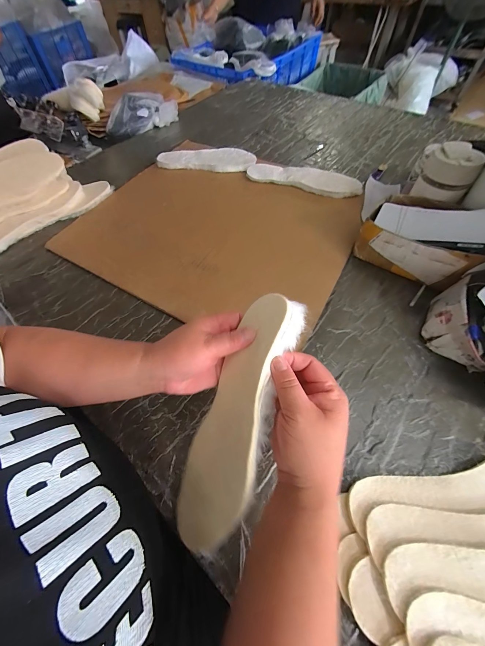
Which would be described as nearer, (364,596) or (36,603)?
(36,603)

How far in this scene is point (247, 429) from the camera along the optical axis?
0.868 ft

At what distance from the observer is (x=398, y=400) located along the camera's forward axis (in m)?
0.42

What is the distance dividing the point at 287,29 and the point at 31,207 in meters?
1.61

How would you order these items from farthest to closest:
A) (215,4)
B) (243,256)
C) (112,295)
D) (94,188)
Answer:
1. (215,4)
2. (94,188)
3. (243,256)
4. (112,295)

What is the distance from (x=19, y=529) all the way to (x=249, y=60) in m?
1.61

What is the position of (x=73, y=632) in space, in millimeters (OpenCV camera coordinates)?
(-101, 179, 168)

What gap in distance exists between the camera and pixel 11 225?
0.55 metres

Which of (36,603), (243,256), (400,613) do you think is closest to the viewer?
(36,603)

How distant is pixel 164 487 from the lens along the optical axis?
1.148 feet

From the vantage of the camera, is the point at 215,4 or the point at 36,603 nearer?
the point at 36,603

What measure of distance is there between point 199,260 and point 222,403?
33.0 centimetres

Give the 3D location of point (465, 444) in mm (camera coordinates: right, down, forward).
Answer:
(278, 148, 389)

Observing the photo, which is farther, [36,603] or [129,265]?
[129,265]

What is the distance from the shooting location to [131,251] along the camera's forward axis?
54.7 cm

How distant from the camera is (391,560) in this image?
30.8 cm

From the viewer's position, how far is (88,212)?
24.04 inches

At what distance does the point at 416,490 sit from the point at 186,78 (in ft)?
5.00

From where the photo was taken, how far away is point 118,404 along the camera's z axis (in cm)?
39.6

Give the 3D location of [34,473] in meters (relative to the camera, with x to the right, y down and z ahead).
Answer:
(-0.163, 0.114, 0.206)

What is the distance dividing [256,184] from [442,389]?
567mm

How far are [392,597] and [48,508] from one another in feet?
1.05

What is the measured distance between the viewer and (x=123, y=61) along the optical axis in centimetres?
112.7
